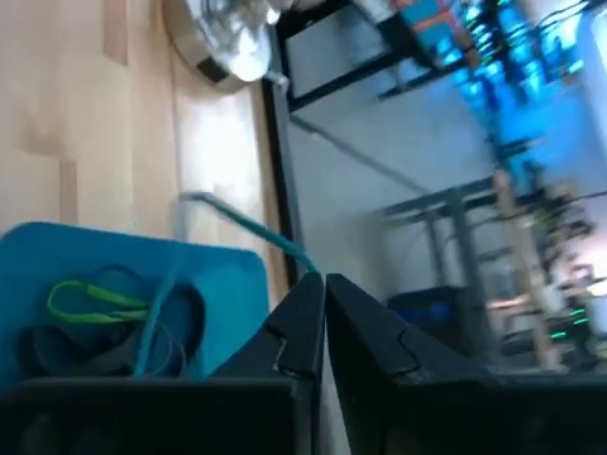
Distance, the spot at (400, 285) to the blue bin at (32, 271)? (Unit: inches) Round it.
114
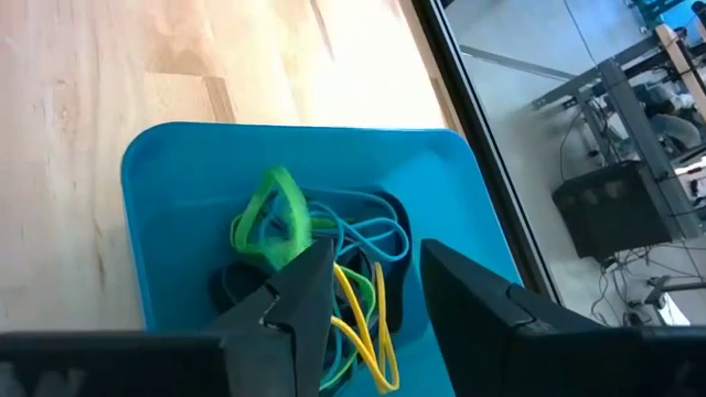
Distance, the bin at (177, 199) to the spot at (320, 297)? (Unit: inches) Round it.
5
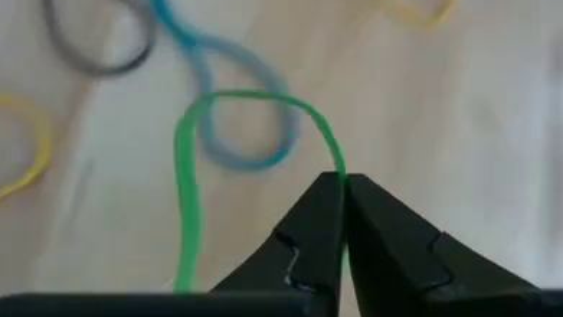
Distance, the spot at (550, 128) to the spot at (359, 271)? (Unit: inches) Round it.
6
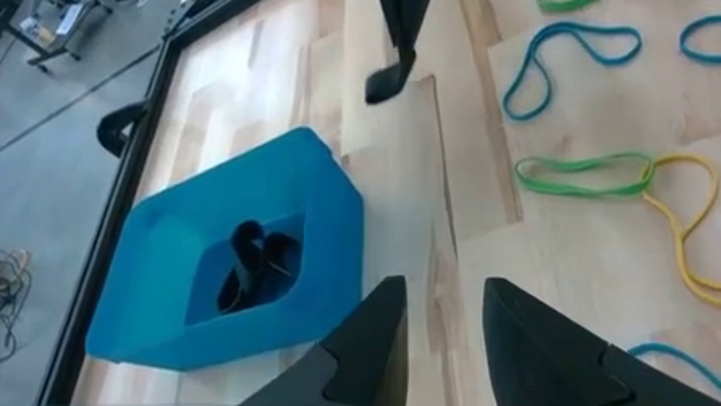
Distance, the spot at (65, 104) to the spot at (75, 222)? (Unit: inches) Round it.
54
